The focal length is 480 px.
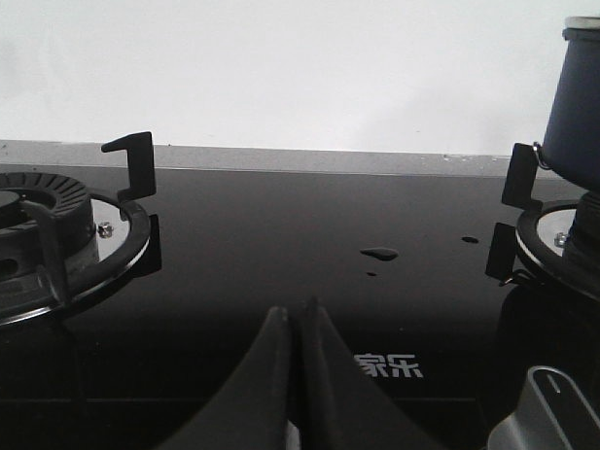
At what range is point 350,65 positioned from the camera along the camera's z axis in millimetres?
517

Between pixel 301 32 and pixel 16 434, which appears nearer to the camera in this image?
pixel 16 434

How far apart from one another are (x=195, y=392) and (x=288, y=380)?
14.2cm

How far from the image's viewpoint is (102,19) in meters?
0.477

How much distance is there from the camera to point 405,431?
2.48 inches

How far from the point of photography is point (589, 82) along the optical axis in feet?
0.869

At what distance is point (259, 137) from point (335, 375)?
0.485 m

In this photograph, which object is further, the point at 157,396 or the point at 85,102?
the point at 85,102

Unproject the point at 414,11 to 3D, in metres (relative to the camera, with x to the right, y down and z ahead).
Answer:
(0.122, -0.227, 0.500)

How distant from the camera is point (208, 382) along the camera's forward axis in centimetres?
21.4

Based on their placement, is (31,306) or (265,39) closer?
(31,306)

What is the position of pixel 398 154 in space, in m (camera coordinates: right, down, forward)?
(0.115, -0.083, 0.555)

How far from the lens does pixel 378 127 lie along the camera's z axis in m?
0.549

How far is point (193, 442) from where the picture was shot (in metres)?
0.061

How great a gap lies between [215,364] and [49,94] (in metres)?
0.416

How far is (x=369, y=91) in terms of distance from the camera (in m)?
0.531

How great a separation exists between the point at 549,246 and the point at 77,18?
1.561ft

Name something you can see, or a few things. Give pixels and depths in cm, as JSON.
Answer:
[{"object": "stove knob", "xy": [549, 419], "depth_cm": 19.6}]
